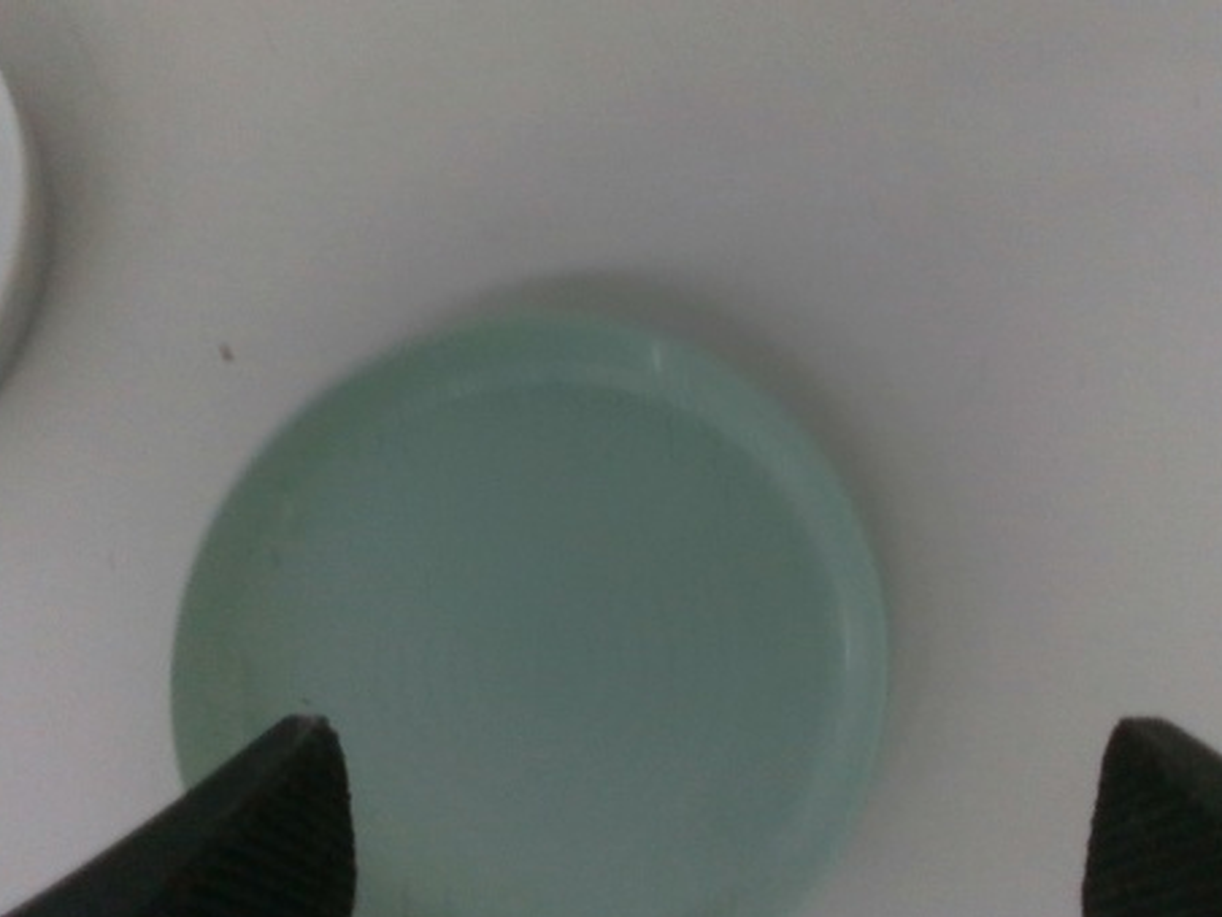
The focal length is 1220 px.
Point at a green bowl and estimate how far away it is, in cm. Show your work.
Pixel: (533, 566)
Opposite edges: (177, 645), (885, 645)
Size in pixels = 885 - 177 = 708 px
Actual size ≈ 18.9 cm
Depth = focal length * actual size / size in pixels = 1220 * 18.9 / 708 = 32.6 cm
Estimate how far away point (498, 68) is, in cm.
37.0
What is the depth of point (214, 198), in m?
0.374
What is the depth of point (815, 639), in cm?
31.0
